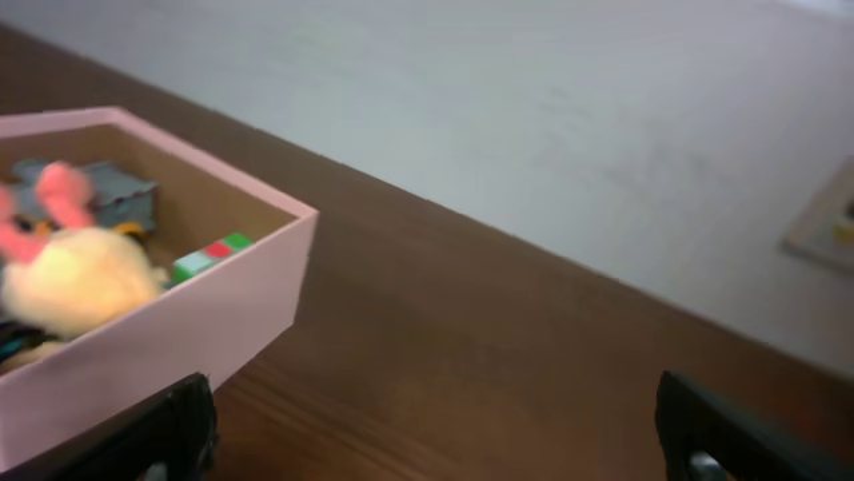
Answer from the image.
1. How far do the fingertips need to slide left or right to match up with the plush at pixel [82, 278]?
180mm to the left
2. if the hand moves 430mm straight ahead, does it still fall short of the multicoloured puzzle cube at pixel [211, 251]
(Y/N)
N
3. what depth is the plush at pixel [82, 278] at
225mm
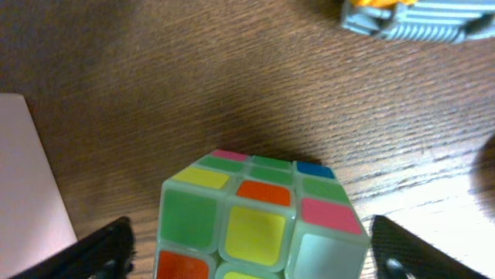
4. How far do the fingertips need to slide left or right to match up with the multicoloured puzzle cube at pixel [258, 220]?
4mm to the right
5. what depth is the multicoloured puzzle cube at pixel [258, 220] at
66mm
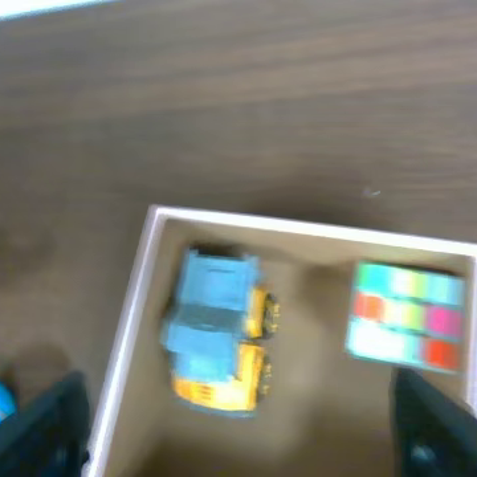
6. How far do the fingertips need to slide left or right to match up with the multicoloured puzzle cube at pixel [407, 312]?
106mm to the right
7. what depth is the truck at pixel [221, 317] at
266mm
